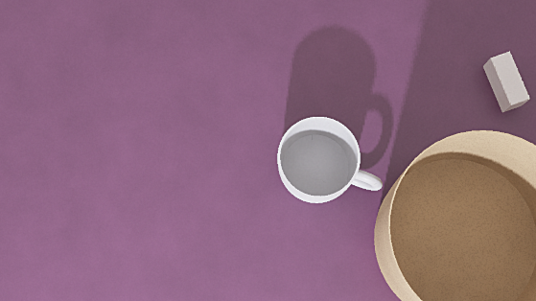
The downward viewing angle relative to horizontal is 81 deg.
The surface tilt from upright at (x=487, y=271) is 90 deg.
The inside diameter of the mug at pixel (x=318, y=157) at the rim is 0.074 metres.
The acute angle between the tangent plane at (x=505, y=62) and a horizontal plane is 0 deg.
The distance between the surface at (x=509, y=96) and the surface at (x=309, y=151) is 0.211 metres.
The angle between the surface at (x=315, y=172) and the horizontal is 0 deg.
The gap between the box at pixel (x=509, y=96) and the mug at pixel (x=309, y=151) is 0.154 metres.
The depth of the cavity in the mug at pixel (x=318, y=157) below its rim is 0.068 metres.
